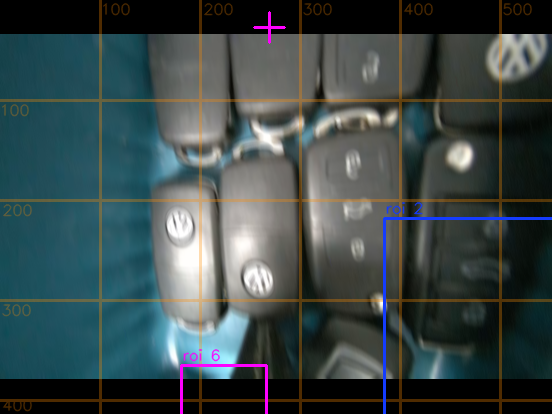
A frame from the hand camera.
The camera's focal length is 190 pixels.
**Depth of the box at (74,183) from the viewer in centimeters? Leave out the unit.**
6.4

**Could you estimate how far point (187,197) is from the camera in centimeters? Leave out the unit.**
7.9

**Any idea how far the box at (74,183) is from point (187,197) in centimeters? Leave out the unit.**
3.5

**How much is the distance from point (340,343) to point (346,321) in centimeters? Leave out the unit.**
0.8

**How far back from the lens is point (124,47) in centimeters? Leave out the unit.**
7.2

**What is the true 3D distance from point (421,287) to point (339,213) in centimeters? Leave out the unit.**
3.4

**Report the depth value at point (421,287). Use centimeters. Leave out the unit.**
6.3

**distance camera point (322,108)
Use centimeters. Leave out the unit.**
7.1

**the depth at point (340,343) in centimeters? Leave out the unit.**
7.2

